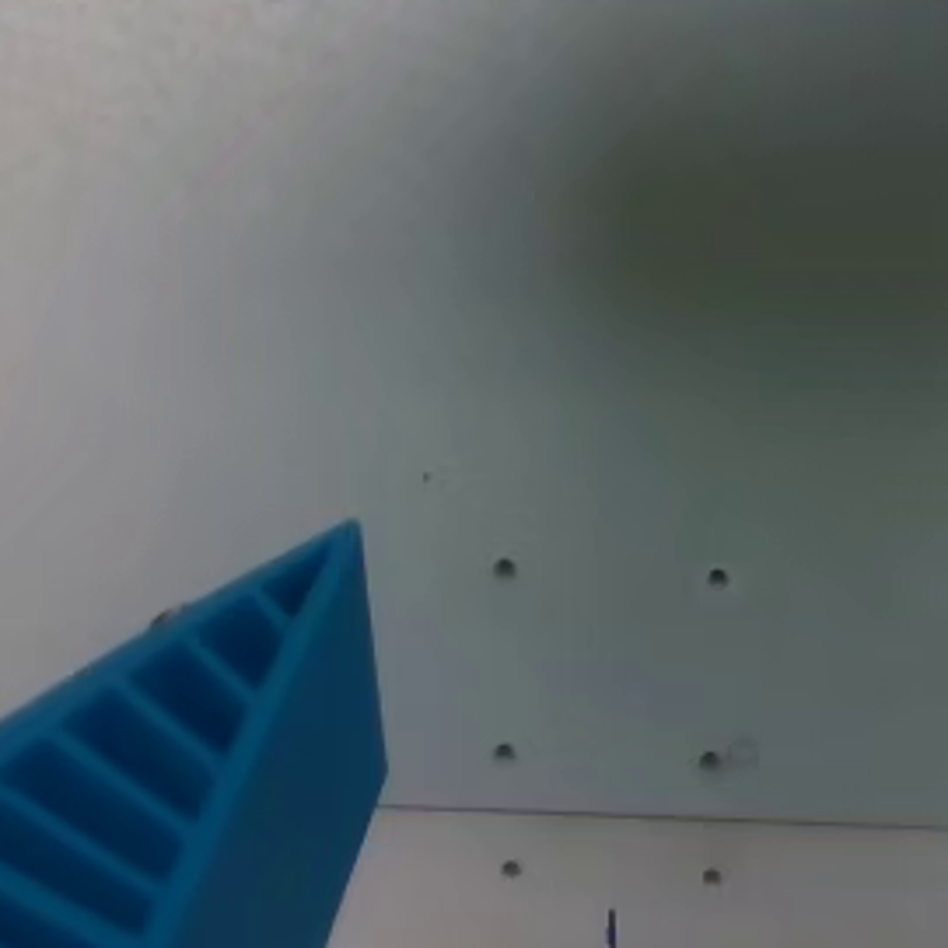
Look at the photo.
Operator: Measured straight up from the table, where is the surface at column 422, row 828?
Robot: 0.0 centimeters
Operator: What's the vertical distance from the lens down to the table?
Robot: 31.7 centimeters
